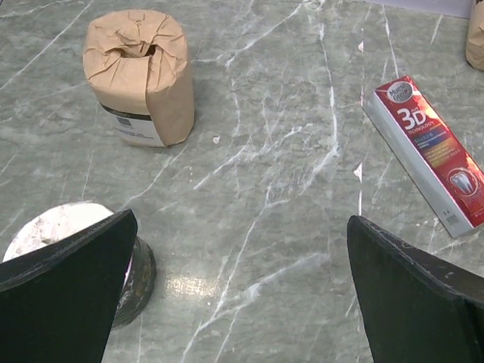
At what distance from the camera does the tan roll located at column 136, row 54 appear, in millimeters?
approximately 369mm
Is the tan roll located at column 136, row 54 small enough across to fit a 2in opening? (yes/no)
no
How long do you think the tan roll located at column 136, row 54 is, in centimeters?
approximately 14.0cm
